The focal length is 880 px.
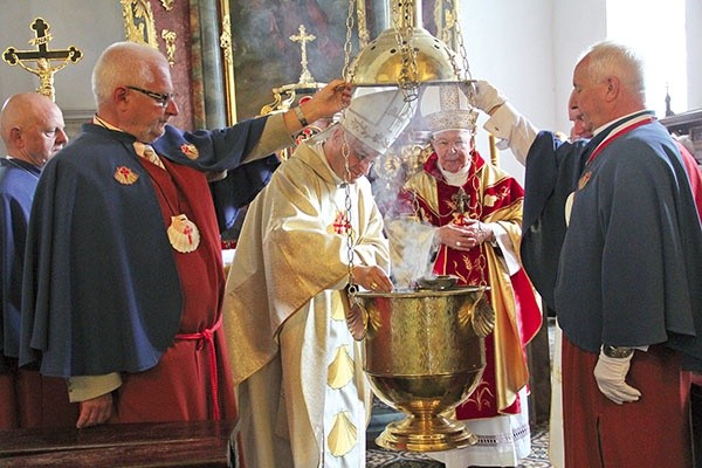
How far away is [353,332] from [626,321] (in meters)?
1.02

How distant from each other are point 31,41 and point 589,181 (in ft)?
19.1

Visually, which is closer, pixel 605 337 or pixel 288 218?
pixel 605 337

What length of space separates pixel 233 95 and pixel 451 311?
702 cm

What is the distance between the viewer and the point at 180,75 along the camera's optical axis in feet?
28.8

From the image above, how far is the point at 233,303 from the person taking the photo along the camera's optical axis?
12.3ft

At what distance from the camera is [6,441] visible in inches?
107

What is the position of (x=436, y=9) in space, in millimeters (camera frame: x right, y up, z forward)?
(894, 2329, 9133)

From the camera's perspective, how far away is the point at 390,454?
5.39 metres

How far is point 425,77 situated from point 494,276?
8.64 feet

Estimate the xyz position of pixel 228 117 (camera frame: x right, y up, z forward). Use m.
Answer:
(-1.23, 1.17, 8.82)

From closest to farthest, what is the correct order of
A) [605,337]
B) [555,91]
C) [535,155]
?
1. [605,337]
2. [535,155]
3. [555,91]

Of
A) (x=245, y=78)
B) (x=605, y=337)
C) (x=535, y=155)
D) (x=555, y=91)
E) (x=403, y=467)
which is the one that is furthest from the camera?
(x=555, y=91)

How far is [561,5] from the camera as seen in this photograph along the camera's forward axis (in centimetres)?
1028

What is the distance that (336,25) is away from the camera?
8992 mm

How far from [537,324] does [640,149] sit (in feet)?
7.06

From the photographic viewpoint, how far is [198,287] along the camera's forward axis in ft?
10.8

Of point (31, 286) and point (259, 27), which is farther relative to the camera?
point (259, 27)

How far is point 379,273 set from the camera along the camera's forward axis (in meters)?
3.06

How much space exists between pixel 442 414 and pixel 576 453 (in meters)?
1.16

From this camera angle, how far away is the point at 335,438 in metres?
3.77

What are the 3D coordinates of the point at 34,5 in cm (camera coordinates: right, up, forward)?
(-339, 245, 940)

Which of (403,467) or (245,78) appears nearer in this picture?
(403,467)
